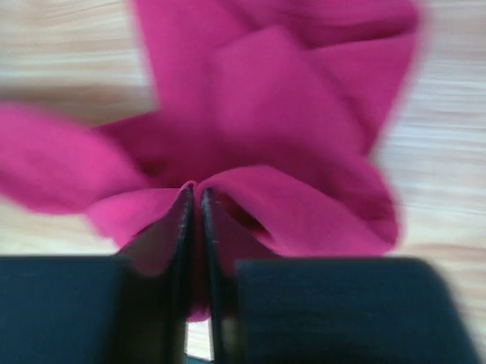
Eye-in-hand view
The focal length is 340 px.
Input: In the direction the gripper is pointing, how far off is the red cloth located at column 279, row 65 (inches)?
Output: 3.8 in.
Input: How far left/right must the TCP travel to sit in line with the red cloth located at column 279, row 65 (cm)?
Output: Right: 5.0 cm.
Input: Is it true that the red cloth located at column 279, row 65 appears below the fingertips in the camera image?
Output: No.
